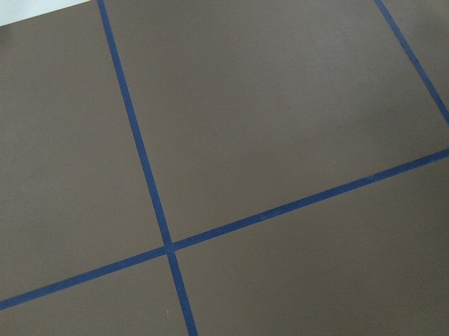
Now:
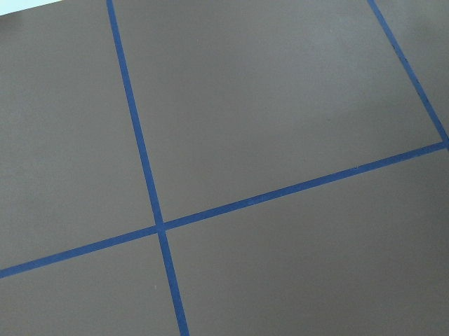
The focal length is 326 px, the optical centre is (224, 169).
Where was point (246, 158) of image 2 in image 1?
[256, 171]
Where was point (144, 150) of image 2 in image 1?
[148, 167]
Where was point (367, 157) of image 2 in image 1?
[382, 164]
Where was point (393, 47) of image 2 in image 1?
[402, 47]
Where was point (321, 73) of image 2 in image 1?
[329, 77]
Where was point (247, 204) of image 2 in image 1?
[259, 219]
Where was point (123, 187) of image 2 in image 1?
[128, 207]
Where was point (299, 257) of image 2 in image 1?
[316, 274]
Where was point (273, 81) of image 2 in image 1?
[280, 88]
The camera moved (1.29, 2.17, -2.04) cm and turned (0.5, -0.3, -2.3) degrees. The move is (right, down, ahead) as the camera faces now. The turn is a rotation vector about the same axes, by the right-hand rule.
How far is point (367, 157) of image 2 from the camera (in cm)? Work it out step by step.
Match in image 1: (382, 164)
Lens distortion: small
Without the rotation = (382, 164) rotated by (-0.5, 0.3, 2.3) degrees = (384, 173)
Parallax in x = 384 - 367 = 17 px
Pixels from centre = 384 - 224 = 160 px
Depth = (focal length * move right - pixels from centre * move ahead) / parallax = (326 * 1.29 - 160 * (-2.04)) / 17 = (420.54 - (-326.4)) / 17 = 746.94 / 17 = 43.9 cm
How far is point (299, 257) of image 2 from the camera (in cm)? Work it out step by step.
Match in image 1: (316, 274)
Lens distortion: small
Without the rotation = (316, 274) rotated by (-0.5, 0.3, 2.3) degrees = (314, 281)
Parallax in y = 281 - 257 = 24 px
Pixels from centre = 281 - 169 = 112 px
Depth = (focal length * move down - pixels from centre * move ahead) / parallax = (326 * 2.17 - 112 * (-2.04)) / 24 = (707.42 - (-228.48)) / 24 = 935.9 / 24 = 39.0 cm
